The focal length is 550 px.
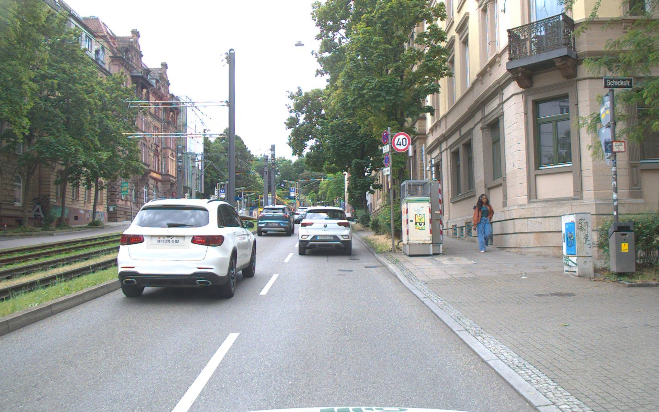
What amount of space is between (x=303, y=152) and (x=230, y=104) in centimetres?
1082

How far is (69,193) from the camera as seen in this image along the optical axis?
50.2 metres

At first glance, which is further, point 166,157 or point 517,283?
point 166,157

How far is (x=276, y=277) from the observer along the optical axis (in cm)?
1274

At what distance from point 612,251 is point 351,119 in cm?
1043

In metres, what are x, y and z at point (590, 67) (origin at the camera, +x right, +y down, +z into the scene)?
(5.60, -2.83, 12.16)

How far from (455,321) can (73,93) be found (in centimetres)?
3404

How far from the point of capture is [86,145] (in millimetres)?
38892

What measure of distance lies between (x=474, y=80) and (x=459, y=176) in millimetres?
4910

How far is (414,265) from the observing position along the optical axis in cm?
1398

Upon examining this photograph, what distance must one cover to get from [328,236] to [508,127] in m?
6.27

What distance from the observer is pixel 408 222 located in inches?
621

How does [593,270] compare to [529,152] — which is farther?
[529,152]

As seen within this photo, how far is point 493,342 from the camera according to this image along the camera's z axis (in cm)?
632

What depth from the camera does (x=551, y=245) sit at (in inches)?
582

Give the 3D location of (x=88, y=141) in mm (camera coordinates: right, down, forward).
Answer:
(-16438, -3856, 36945)

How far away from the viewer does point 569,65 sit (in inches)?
562

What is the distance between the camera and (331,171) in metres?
44.5

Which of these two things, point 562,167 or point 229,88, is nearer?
point 562,167

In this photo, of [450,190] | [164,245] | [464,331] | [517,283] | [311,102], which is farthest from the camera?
[311,102]

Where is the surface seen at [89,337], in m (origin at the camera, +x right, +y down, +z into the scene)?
(-2.94, 1.54, 6.64)

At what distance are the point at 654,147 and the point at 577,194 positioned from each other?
2.61 meters

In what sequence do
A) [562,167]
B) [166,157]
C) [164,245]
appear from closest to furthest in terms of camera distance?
1. [164,245]
2. [562,167]
3. [166,157]
